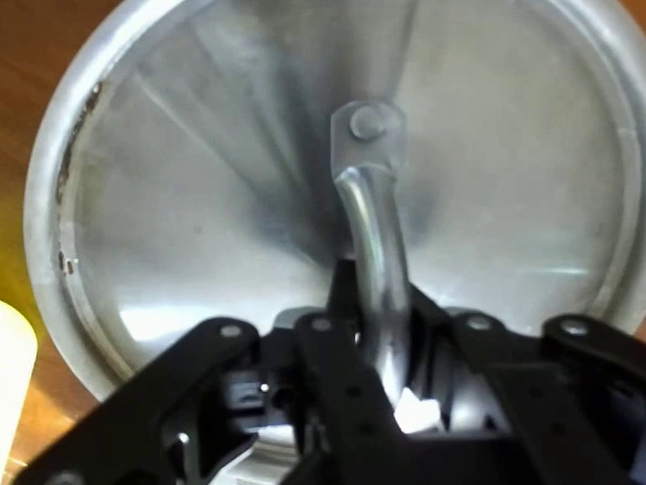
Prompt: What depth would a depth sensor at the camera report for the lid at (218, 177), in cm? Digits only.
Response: 16.8

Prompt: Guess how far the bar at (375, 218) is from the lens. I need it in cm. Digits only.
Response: 15.3

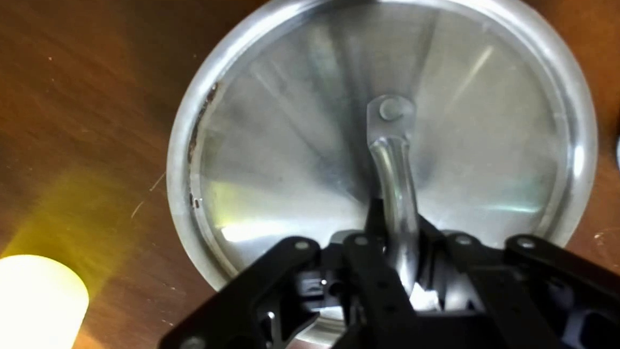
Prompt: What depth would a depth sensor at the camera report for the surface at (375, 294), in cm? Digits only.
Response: 9.2

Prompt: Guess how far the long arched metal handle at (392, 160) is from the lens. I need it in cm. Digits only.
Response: 15.6

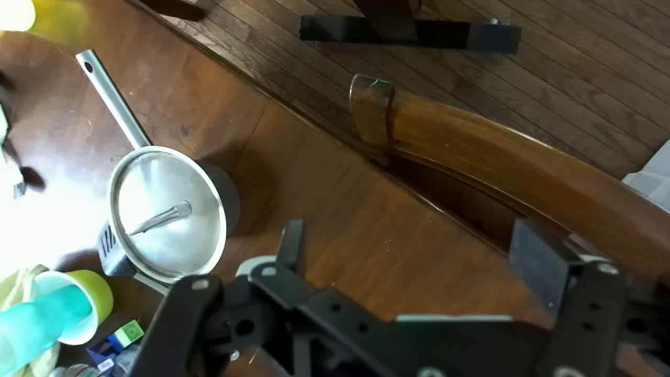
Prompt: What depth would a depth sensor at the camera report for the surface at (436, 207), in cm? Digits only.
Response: 52.1

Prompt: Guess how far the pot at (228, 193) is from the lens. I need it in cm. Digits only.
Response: 53.8

